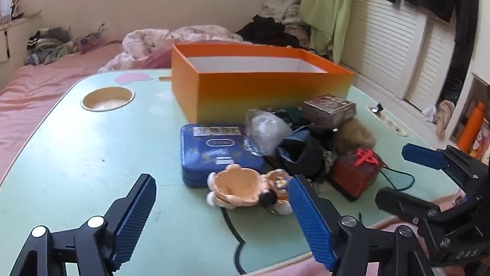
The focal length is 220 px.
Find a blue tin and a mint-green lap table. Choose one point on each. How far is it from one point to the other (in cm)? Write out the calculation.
Blue tin: pixel (214, 152), depth ≈ 17.1 cm
Mint-green lap table: pixel (81, 160), depth ≈ 16.9 cm
Offset in the image plane ≈ 12.5 cm
Depth offset = 17.1 - 16.9 = 0.2 cm
Total distance = √(offset in the image plane² + depth offset²) = √(12.5² + 0.2²) = 12.5 cm
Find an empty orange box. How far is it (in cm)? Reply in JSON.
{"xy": [257, 89], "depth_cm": 21.0}
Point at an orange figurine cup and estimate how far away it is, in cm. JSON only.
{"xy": [239, 188], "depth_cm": 14.5}
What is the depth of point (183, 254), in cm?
11.4
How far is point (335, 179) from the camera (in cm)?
17.2
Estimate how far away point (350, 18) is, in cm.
97.9
